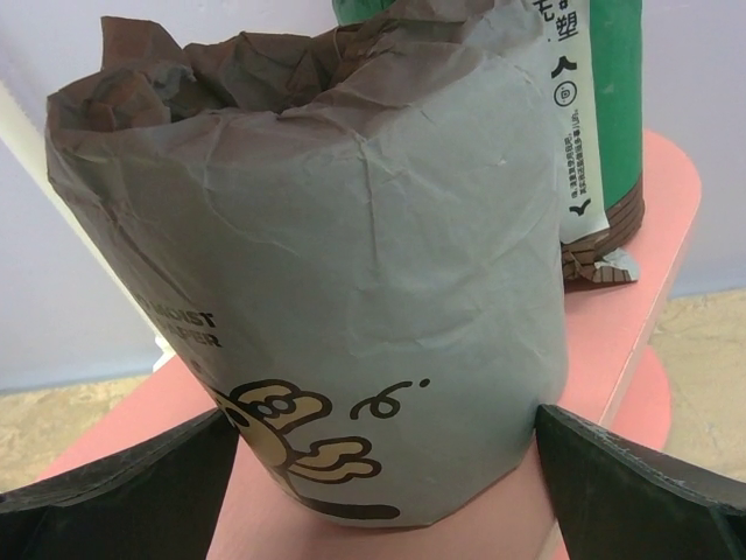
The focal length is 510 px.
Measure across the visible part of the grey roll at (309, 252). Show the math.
Actual span ≈ 12.1 cm
Edges: (297, 36), (325, 513)
Span in pixels = √((325 − 297)² + (513 − 36)²) = 478 px
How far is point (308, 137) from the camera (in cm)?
7.5
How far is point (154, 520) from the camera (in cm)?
9.1
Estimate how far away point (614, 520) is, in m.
0.095
